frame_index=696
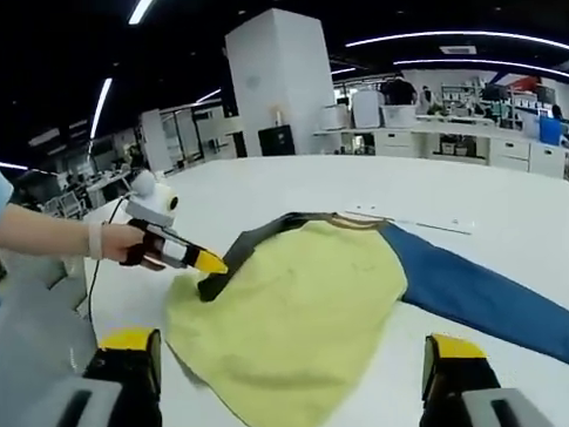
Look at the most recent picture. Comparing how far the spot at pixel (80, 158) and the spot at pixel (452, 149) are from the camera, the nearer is the spot at pixel (452, 149).
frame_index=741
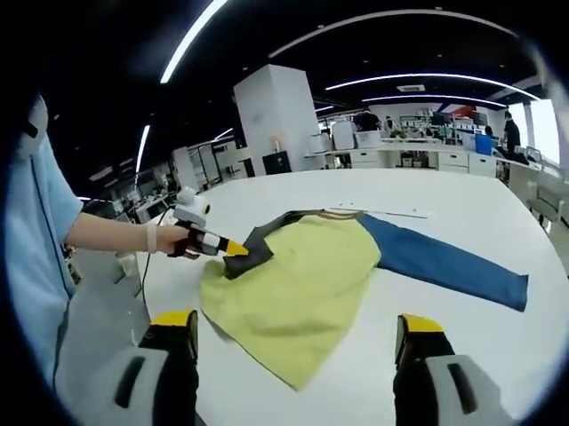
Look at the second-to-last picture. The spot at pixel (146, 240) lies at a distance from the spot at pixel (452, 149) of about 4.9 metres.
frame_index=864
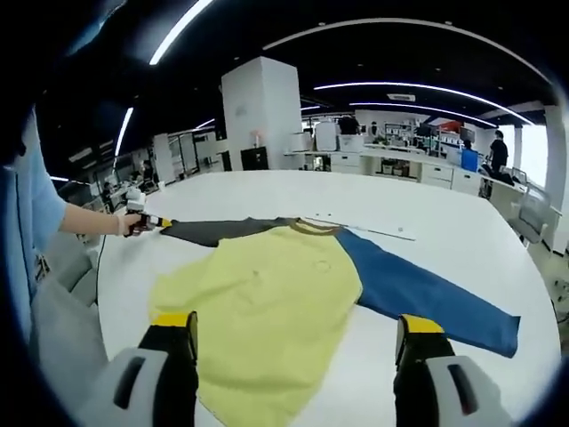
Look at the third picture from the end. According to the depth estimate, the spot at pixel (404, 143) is 2.1 metres from the camera.
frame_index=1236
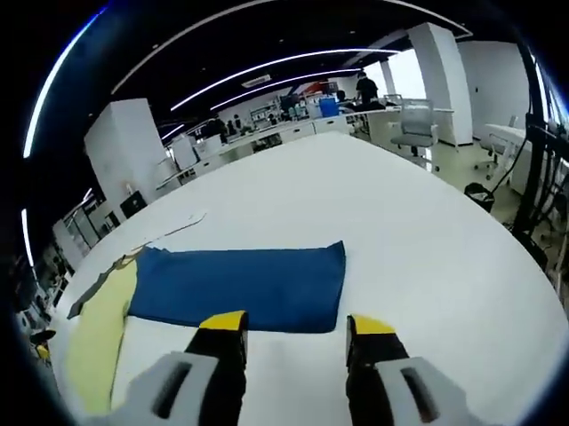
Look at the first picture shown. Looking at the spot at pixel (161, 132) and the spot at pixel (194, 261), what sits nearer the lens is the spot at pixel (194, 261).
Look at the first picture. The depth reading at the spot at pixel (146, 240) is 0.3 metres.
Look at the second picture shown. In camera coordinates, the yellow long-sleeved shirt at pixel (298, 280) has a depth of 0.3 metres.
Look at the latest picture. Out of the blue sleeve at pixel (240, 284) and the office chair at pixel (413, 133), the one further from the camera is the office chair.
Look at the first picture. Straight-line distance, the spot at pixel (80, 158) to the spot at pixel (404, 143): 6.8 metres.
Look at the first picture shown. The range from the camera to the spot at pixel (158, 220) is 0.3 metres.
